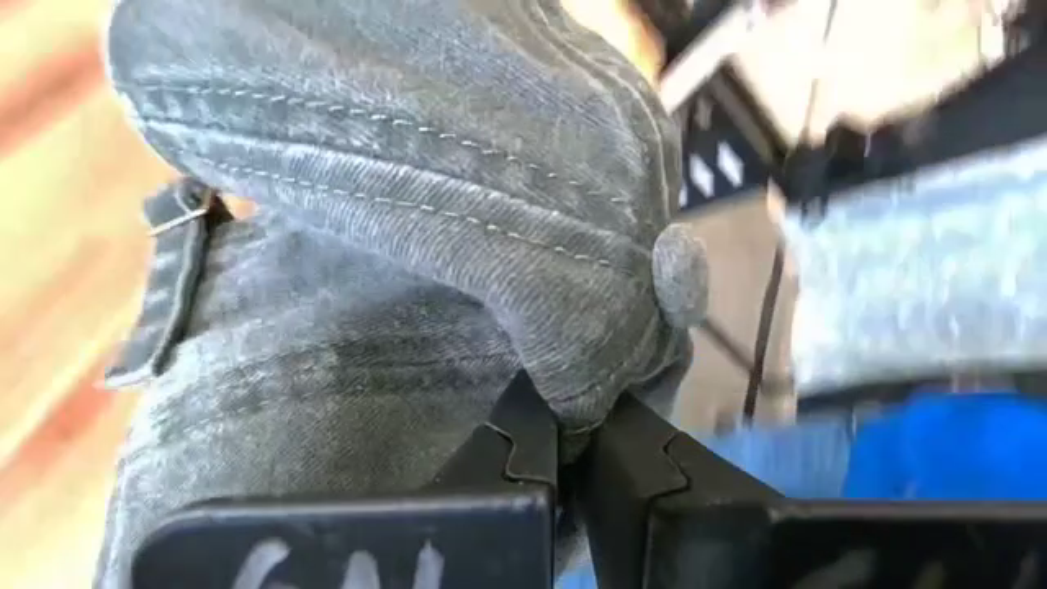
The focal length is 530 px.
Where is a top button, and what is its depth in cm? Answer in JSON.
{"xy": [679, 269], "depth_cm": 9.4}
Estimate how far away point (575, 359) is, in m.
0.085
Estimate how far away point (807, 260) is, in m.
2.474
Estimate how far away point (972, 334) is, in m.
1.822
